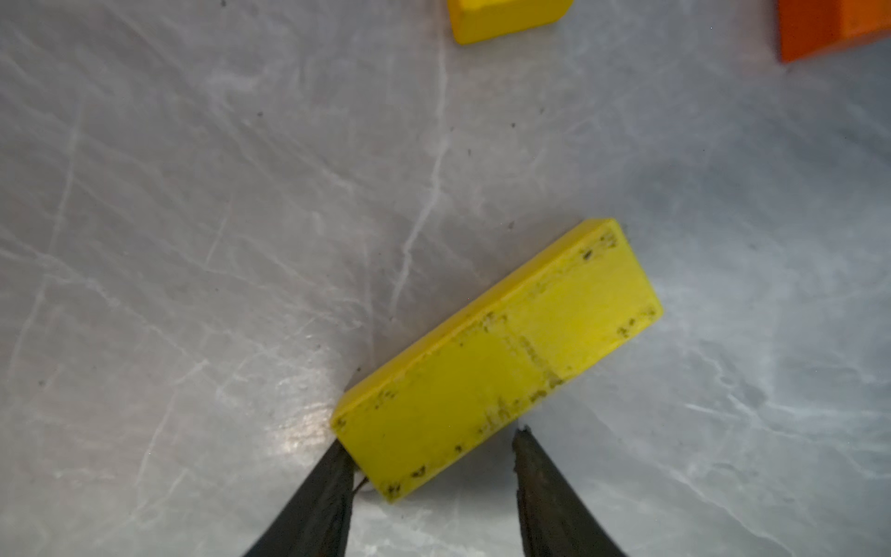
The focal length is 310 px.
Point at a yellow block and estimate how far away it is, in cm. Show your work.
Position in the image: (571, 306)
Edge pixels: (354, 459), (635, 259)
Span in pixels = sqrt((635 - 354)**2 + (459 - 259)**2) = 345 px
Actual span ~ 9.0 cm
Distance from the camera = focal length * actual span / span in pixels = 310 * 9.0 / 345 = 8.1 cm
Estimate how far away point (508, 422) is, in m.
0.09
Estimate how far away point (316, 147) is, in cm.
8.7
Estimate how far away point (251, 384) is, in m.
0.09
